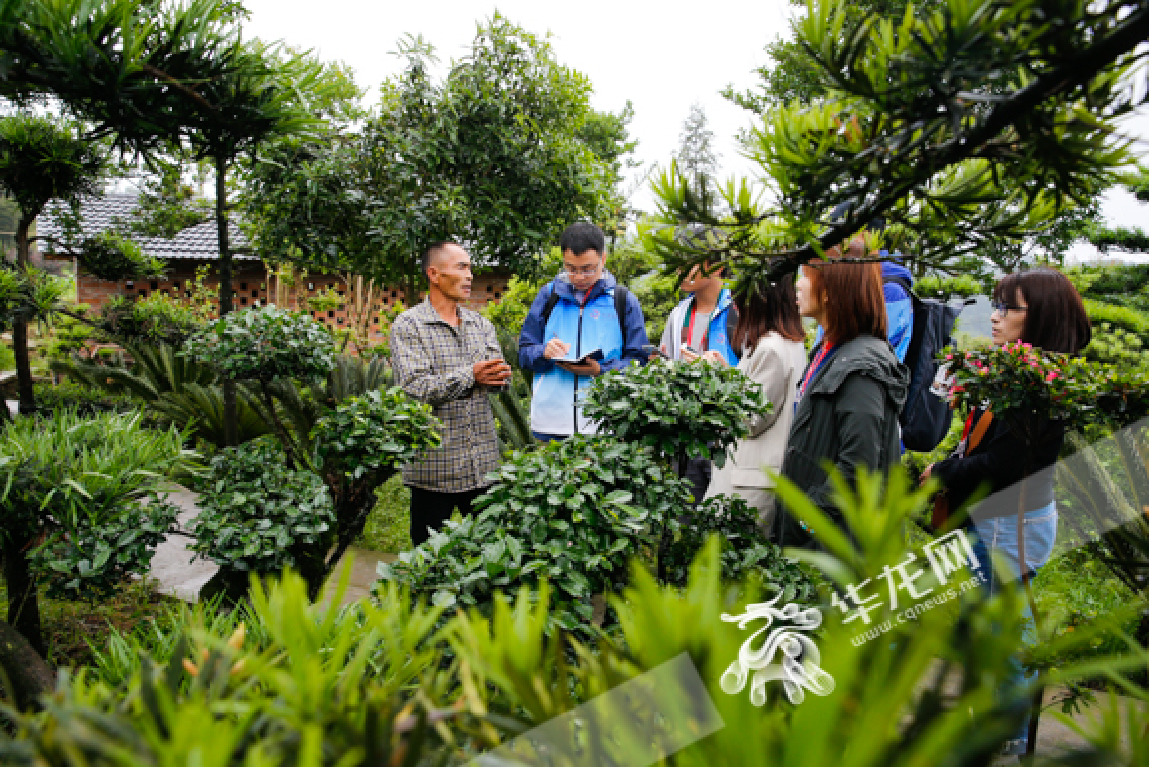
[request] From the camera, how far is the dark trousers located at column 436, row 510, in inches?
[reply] 120.1 in
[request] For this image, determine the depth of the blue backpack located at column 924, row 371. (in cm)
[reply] 269.4 cm
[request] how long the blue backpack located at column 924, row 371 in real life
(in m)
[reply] 0.539 m
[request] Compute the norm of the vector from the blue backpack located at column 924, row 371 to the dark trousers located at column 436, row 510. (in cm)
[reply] 195.5 cm
